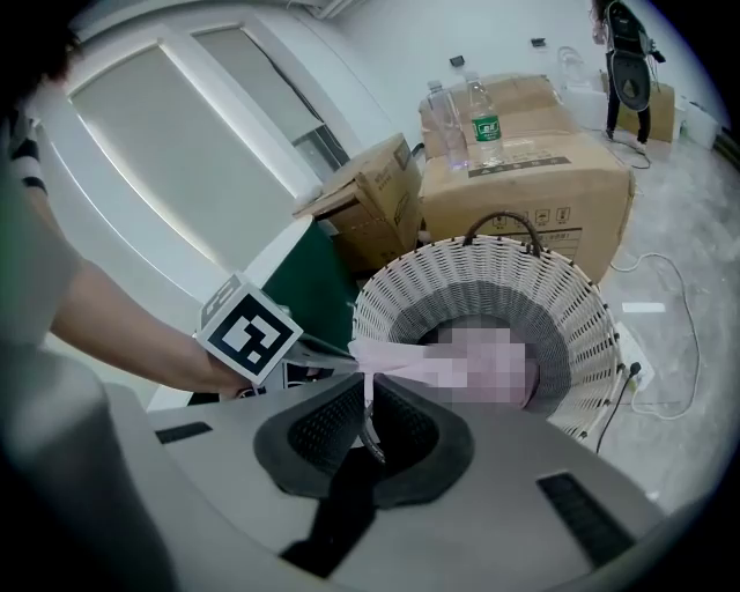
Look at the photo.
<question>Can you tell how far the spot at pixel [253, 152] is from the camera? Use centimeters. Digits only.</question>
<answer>89.1</answer>
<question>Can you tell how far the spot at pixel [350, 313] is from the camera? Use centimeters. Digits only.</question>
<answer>73.4</answer>
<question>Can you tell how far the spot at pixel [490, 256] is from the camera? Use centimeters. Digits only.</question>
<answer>29.4</answer>
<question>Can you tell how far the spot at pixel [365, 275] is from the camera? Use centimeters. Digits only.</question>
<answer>100.8</answer>
